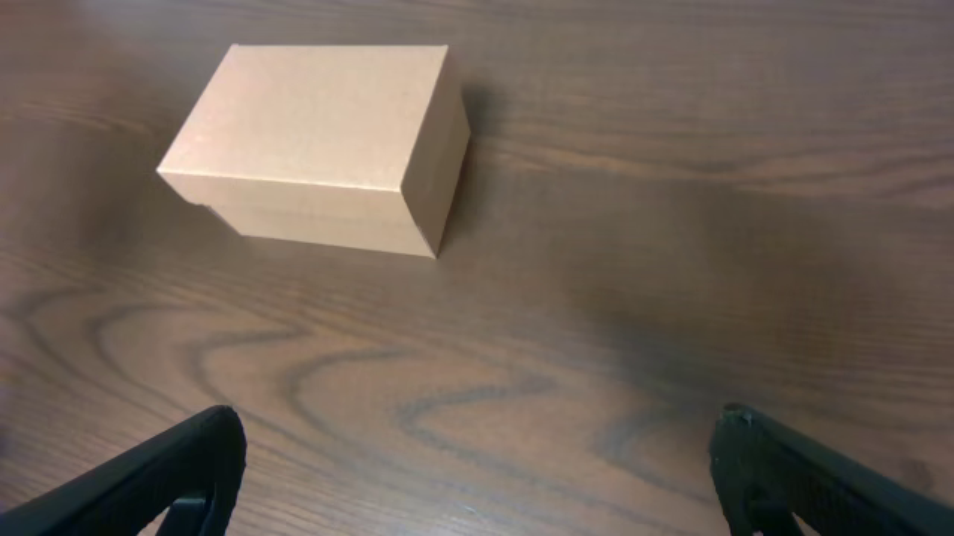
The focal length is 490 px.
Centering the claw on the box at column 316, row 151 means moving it 4 inches to the left and 0 inches up.
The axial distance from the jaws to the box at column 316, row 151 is 10 inches.
